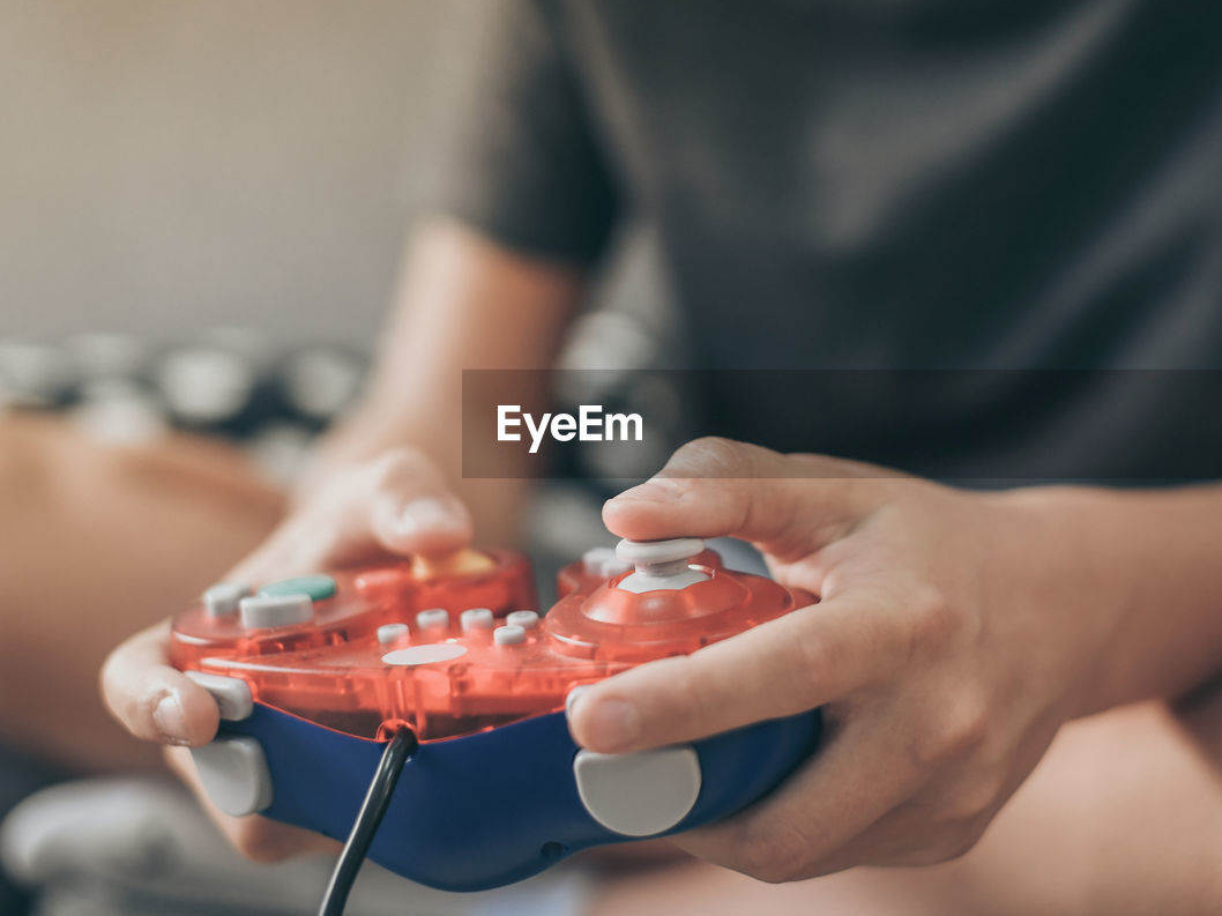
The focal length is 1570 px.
Input: The game controller — depth?
Output: 323 mm
Input: So how long's the game controller?
Output: 135 mm
